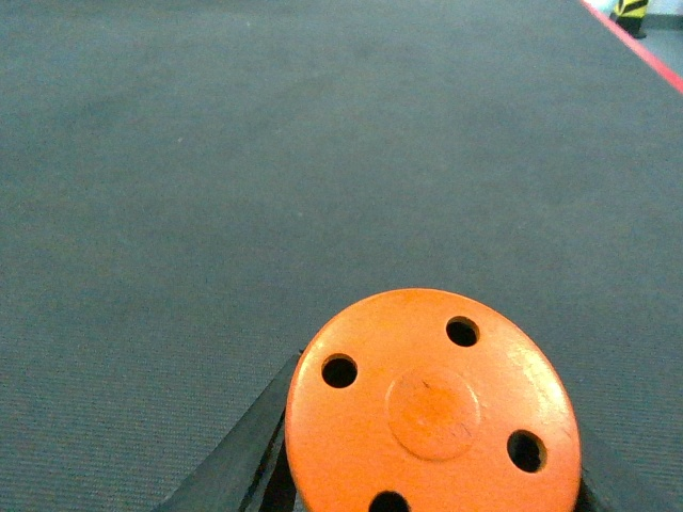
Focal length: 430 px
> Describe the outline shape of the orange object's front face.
The front face of the orange object is round.
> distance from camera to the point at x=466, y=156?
Maybe 430 mm.
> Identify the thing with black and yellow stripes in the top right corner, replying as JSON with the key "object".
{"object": "base of a striped post or pillar"}
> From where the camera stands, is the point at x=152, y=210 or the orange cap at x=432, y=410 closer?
The orange cap at x=432, y=410 is closest.
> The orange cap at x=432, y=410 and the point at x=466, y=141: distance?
Around 431 mm.
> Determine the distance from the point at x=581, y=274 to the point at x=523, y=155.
That's roughly 175 mm.
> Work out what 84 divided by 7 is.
It is 12.
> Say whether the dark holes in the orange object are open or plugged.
They look open.
